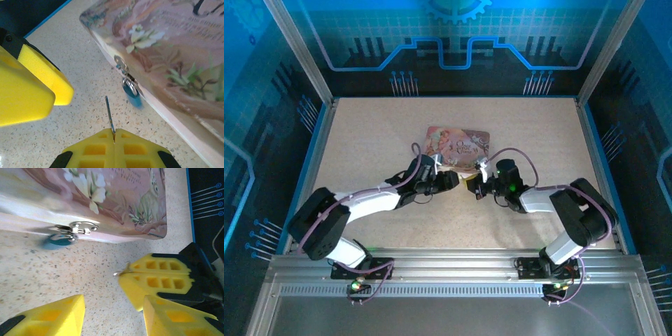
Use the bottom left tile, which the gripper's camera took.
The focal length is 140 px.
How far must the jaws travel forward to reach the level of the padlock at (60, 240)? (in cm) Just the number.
4.4
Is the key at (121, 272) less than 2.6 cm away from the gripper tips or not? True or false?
False.
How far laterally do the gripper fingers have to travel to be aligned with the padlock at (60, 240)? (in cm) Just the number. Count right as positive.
-4.8
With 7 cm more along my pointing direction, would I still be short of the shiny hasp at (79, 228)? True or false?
False.
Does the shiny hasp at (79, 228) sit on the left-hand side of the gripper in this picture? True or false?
True.
